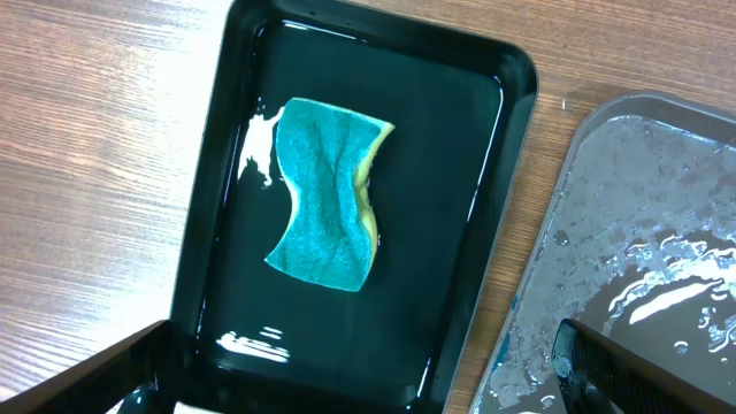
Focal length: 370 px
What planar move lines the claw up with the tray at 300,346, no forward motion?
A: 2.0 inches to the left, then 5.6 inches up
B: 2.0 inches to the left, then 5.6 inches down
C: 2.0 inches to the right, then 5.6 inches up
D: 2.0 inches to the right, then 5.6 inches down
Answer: B
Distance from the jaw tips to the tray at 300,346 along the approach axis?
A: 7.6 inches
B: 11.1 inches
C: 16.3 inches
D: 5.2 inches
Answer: D
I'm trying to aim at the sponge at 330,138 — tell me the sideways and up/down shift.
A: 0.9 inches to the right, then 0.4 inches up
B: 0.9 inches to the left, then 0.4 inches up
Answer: B
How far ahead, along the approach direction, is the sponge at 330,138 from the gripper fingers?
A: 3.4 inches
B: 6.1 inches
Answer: B
